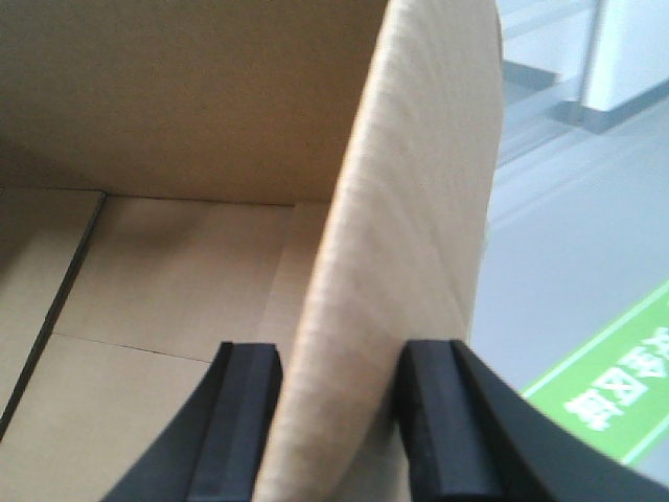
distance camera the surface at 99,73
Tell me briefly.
The camera sees the surface at 99,73 at a depth of 27.6 cm.

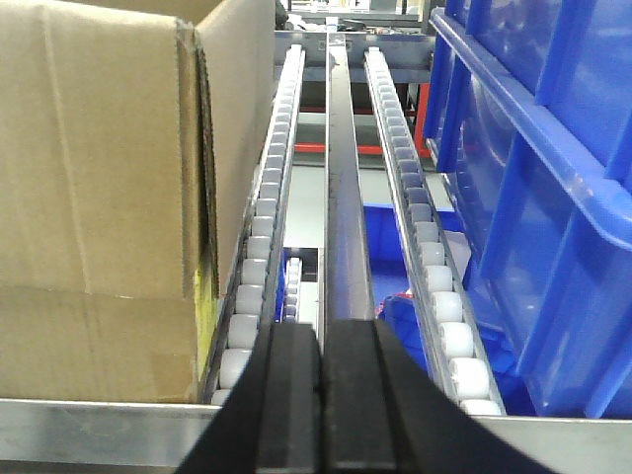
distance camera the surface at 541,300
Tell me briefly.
The camera sees the surface at 541,300 at a depth of 33.5 cm.

